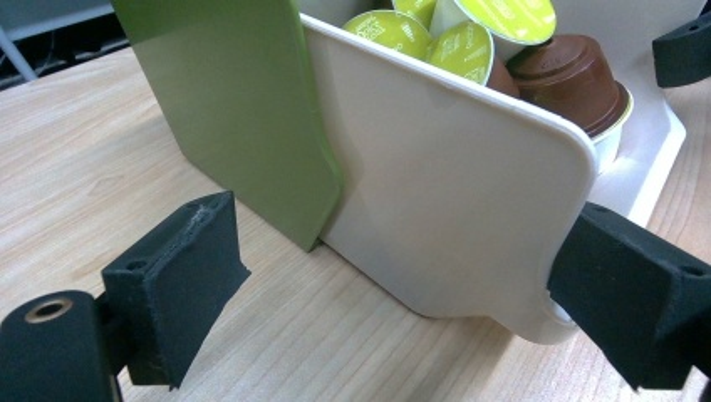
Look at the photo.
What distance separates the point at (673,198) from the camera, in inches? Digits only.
8.0

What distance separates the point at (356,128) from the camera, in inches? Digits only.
3.9

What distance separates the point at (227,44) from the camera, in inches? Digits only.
4.8

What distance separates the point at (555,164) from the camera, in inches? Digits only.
2.7

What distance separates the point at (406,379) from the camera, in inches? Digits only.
5.6

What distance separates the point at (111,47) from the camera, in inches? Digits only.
67.5

